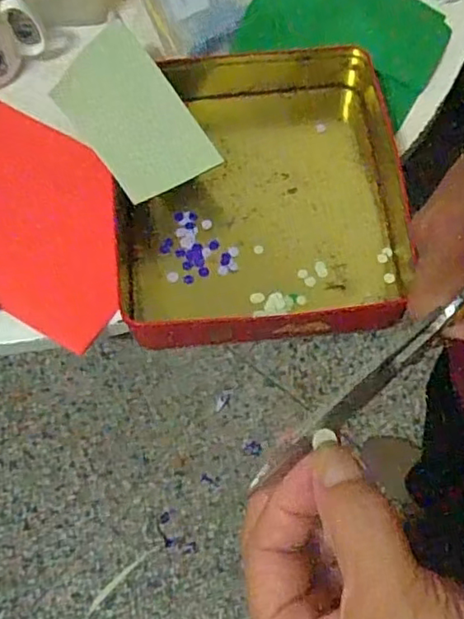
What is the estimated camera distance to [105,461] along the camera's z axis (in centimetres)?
117.3

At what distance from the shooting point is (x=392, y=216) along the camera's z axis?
1.793 ft

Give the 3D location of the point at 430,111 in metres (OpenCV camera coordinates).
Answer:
(0.202, -0.200, 0.594)

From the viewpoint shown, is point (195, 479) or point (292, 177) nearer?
point (292, 177)

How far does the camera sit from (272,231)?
0.544 m

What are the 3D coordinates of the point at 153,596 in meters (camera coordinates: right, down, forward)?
(-0.137, 0.511, 1.072)

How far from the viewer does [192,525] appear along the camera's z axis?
111.9 centimetres

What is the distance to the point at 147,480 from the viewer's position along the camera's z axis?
3.789 feet

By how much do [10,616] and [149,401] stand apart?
17.40 inches

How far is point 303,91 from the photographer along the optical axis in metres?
0.598

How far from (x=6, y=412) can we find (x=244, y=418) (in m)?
0.478

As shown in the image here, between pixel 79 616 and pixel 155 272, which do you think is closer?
pixel 155 272

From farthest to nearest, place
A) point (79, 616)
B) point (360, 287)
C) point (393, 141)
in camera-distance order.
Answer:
point (79, 616)
point (393, 141)
point (360, 287)

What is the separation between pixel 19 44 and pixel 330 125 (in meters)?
0.321

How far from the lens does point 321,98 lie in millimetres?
602

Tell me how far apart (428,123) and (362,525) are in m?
0.497

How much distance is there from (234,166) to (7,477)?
0.870 metres

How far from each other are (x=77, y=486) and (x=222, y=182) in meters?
0.800

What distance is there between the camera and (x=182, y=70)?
563 millimetres

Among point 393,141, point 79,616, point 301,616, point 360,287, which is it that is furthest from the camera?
point 79,616

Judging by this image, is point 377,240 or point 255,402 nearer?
point 377,240

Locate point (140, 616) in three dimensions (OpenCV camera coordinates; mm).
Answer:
(-158, 538, 1058)

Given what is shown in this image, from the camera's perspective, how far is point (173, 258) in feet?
1.751
